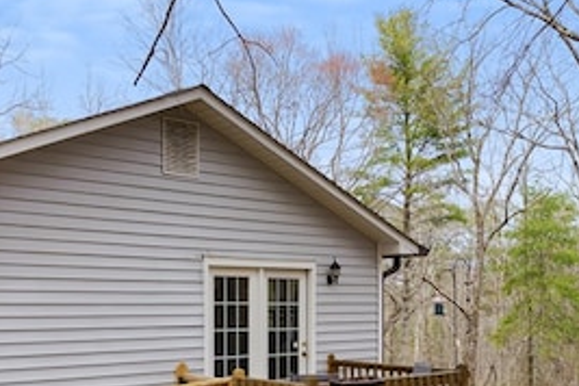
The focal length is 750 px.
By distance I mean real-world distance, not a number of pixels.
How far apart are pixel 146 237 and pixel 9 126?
18.3 m

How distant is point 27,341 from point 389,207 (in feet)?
45.4

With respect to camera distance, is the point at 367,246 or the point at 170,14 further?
the point at 367,246

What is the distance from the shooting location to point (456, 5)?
11820 mm

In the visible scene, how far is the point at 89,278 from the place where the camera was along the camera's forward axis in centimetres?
741

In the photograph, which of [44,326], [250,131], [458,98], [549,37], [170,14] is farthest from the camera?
[458,98]

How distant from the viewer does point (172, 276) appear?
800 centimetres

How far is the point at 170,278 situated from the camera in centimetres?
798

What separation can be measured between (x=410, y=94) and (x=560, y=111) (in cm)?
398

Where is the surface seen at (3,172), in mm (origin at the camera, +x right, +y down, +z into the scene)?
(-2575, -163, 6963)

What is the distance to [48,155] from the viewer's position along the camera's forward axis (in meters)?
7.27

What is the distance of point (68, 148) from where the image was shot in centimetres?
741

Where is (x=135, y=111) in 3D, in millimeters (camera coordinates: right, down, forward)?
(-1497, -767, 7589)

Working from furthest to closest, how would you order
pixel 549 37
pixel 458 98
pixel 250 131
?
pixel 458 98 → pixel 549 37 → pixel 250 131

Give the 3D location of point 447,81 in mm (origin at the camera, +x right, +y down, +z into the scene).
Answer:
(3754, -2580, 18260)

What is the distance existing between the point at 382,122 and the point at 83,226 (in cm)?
1249

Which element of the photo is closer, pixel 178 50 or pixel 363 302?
pixel 363 302

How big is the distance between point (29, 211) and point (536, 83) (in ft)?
37.3

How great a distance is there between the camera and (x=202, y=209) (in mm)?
8308

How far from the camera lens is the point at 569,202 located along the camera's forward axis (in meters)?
18.7

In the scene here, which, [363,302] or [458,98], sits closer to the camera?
[363,302]

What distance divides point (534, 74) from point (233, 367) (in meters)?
9.28

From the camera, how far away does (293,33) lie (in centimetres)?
2247
